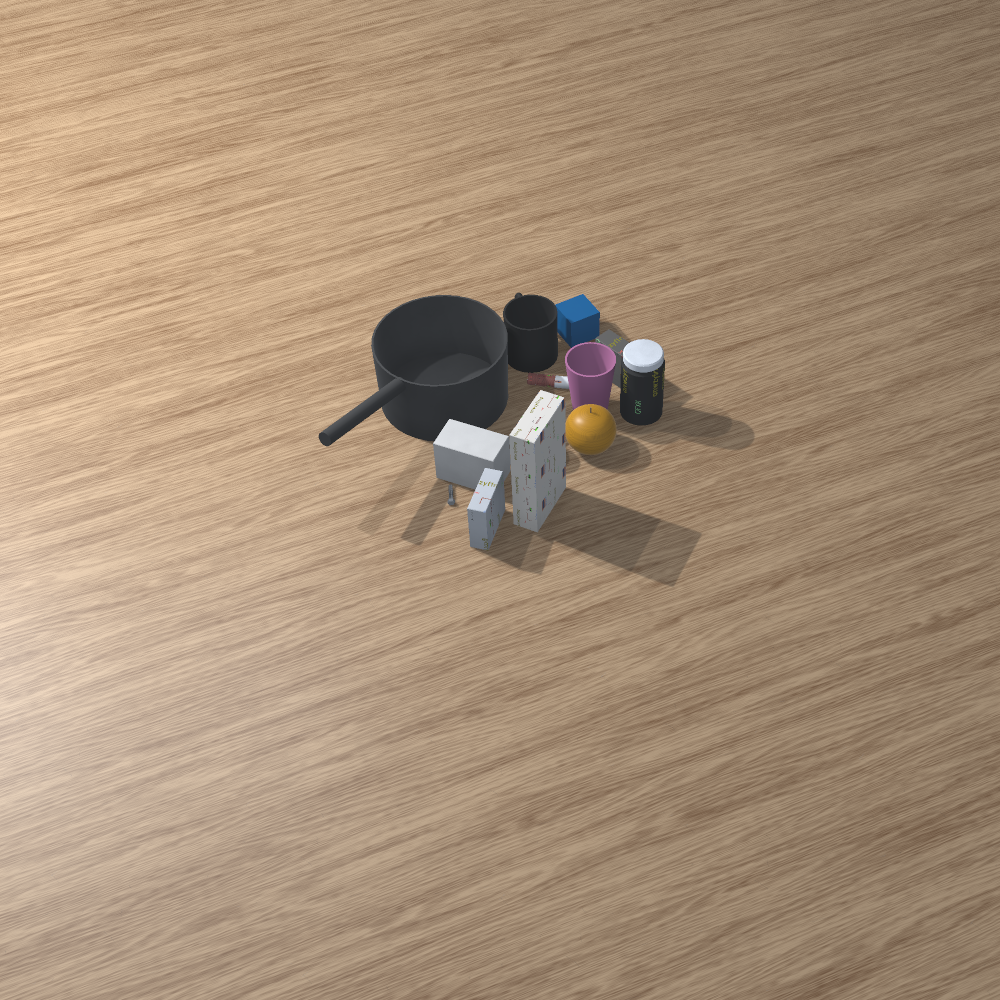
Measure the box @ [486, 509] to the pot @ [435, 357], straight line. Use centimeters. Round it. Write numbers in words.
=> forty centimetres
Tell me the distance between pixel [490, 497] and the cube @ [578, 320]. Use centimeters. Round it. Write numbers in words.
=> forty-one centimetres
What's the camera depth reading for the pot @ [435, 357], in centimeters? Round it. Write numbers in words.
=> two hundred thirty-seven centimetres
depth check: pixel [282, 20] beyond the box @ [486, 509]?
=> yes
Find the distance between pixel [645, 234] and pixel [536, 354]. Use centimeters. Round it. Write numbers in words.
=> thirty-eight centimetres
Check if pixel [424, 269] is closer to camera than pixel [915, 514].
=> no
